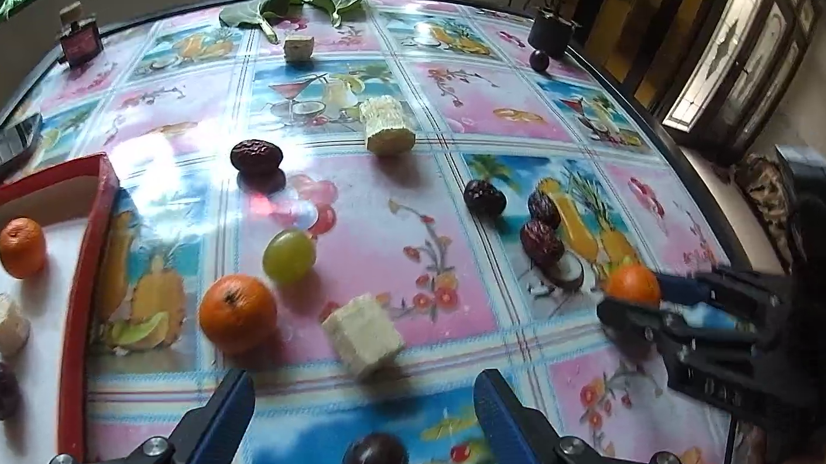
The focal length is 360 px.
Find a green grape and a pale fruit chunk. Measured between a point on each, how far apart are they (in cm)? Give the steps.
Green grape: at (288, 255), depth ≈ 15.7 cm
Pale fruit chunk: at (363, 337), depth ≈ 13.5 cm
Offset across the image ≈ 4.6 cm
Depth offset = 15.7 − 13.5 = 2.2 cm
Distance = √(offset across the image² + depth offset²) = √(4.6² + 2.2²) = 5.1 cm
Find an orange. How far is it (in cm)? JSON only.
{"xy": [237, 316], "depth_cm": 13.4}
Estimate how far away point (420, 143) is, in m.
0.233
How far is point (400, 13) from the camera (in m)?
0.377
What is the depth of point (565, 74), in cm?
34.9
